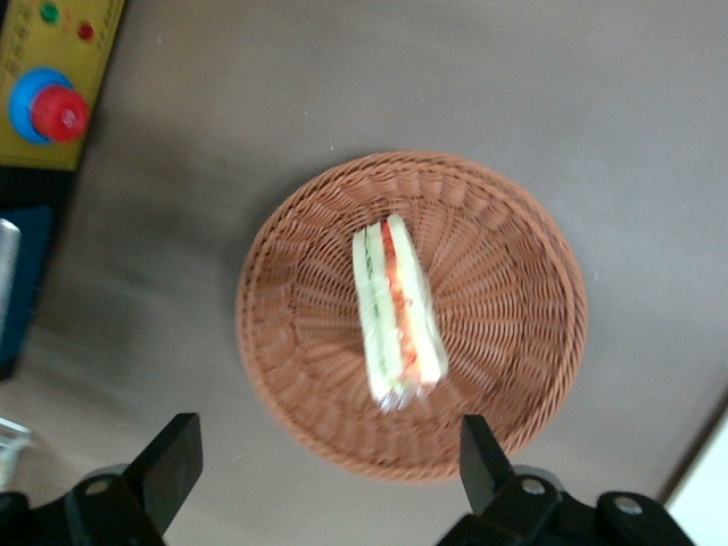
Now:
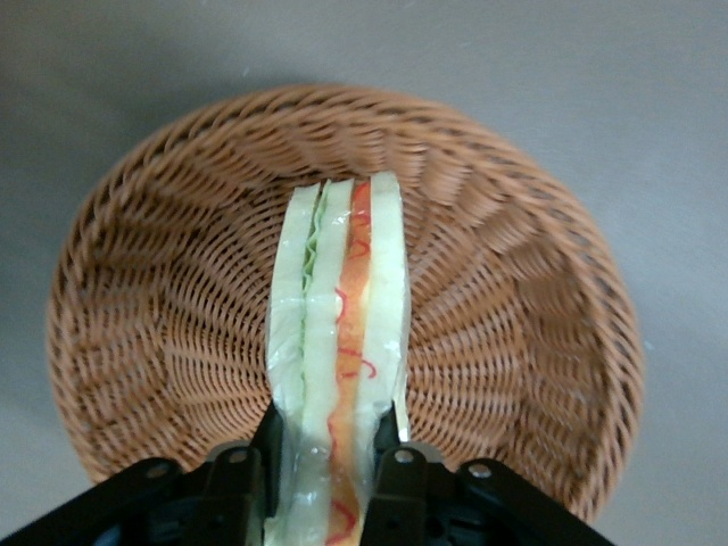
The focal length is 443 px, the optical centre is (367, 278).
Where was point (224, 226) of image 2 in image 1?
[329, 238]
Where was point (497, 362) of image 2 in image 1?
[503, 298]
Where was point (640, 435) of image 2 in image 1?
[604, 336]
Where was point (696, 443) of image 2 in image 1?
[640, 336]
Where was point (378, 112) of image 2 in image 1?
[416, 162]
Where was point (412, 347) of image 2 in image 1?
[450, 294]
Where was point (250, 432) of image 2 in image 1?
[354, 370]
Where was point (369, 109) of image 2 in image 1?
[411, 161]
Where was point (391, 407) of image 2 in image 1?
moved
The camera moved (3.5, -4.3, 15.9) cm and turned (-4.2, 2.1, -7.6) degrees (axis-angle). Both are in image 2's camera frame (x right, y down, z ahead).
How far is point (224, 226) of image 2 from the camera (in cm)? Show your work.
Same point in image 1: (329, 238)
Lens distortion: small
Without the rotation = (329, 238) rotated by (4.2, -2.1, 7.6) degrees = (320, 199)
Shift in x = 320 - 224 = 96 px
Pixels from centre = 320 - 367 = -47 px
Depth = (focal length * move right - pixels from centre * move ahead) / shift = (443 * 3.5 - (-47) * 15.9) / 96 = (1550.5 - (-747.3)) / 96 = 2297.8 / 96 = 23.9 cm
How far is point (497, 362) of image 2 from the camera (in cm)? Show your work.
Same point in image 1: (503, 298)
Lens distortion: small
Without the rotation = (503, 298) rotated by (4.2, -2.1, 7.6) degrees = (484, 282)
Shift in y = 282 - 362 = -80 px
Pixels from centre = 282 - 278 = 4 px
Depth = (focal length * move down - pixels from centre * move ahead) / shift = (443 * (-4.3) - 4 * 15.9) / (-80) = (-1904.9 - 63.6) / (-80) = -1968.5 / (-80) = 24.6 cm
